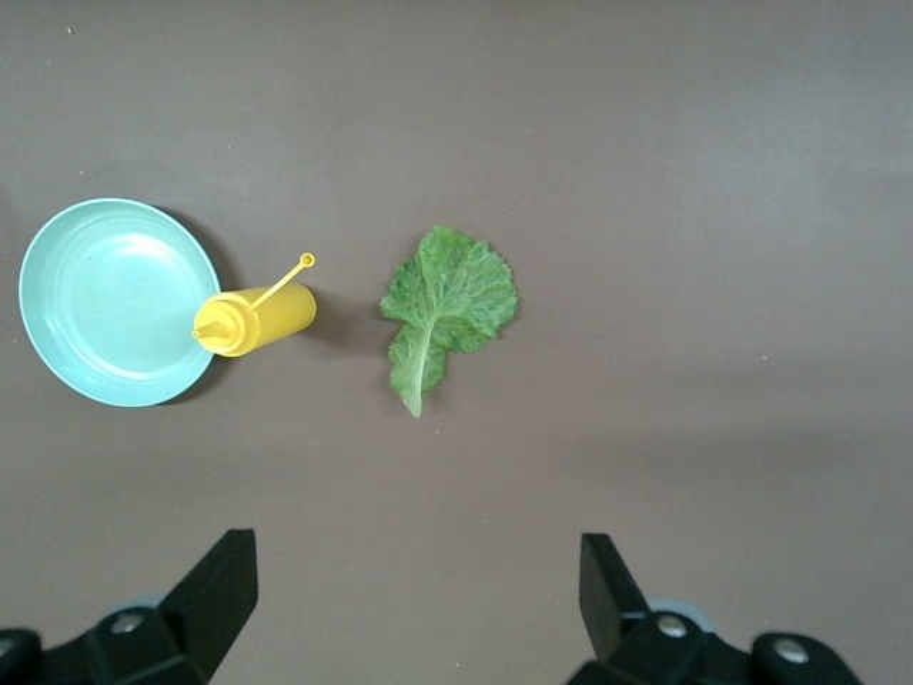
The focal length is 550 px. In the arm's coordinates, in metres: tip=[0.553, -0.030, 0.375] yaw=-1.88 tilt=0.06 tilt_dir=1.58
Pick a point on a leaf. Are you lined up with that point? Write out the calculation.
Leaf: pixel (451, 296)
Going straight down, the gripper lands at: (468, 354)
Gap right in the image ≈ -0.014 m
Gap up in the image ≈ 0.057 m
Image right, in the arm's axes = (cos(yaw), sin(yaw)) = (cos(-1.88), sin(-1.88)) = (-0.304, -0.953)
Image up, in the arm's axes = (-sin(yaw), cos(yaw)) = (0.953, -0.304)
Move = gap right * image right + gap up * image up = -0.014 * (-0.304, -0.953) + 0.057 * (0.953, -0.304) = (0.059, -0.004) m
New position = tip + move = (0.553, -0.030) + (0.059, -0.004) = (0.612, -0.034) m
Distance to move = sqrt(0.059^2 + (-0.004)^2) = 0.059 m
Lined up (within 0.02 m)? 0.059 >= 0.02, so no
